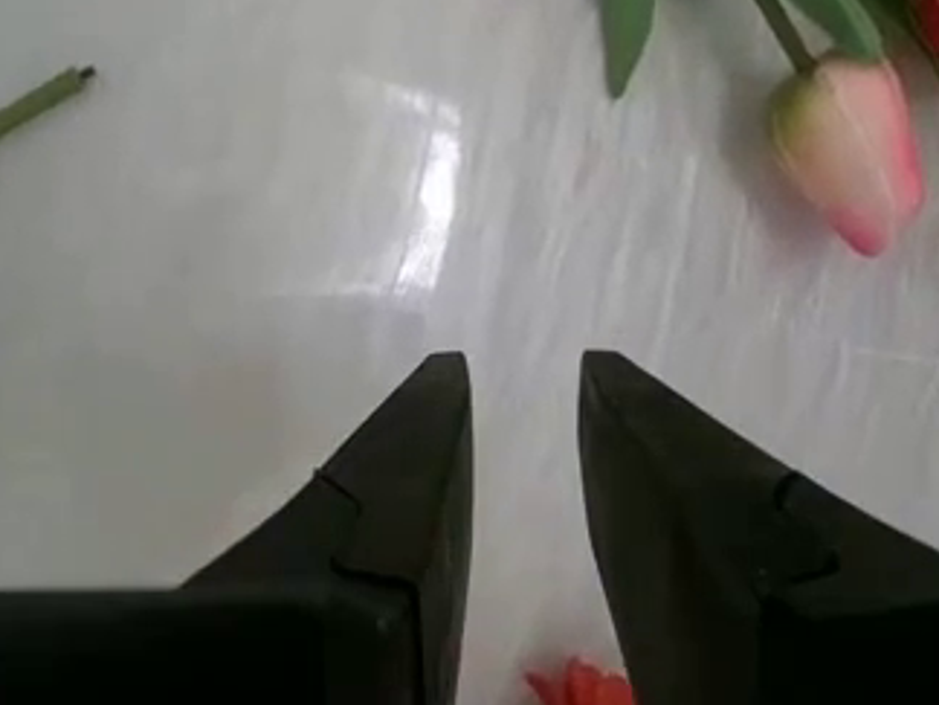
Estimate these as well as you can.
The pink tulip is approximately 2.9 cm in width.
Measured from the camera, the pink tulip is 20.6 cm away.
